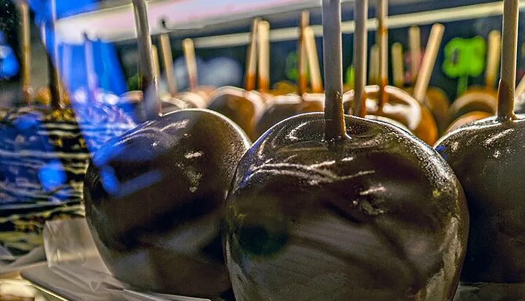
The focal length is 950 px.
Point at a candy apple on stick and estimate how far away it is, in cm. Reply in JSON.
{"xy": [241, 97], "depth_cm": 86.6}
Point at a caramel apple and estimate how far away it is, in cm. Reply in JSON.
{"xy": [301, 96], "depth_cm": 78.3}
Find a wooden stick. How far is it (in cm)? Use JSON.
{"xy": [302, 54], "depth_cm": 85.7}
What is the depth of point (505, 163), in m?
0.501
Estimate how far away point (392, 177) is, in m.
0.470
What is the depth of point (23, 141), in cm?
60.7
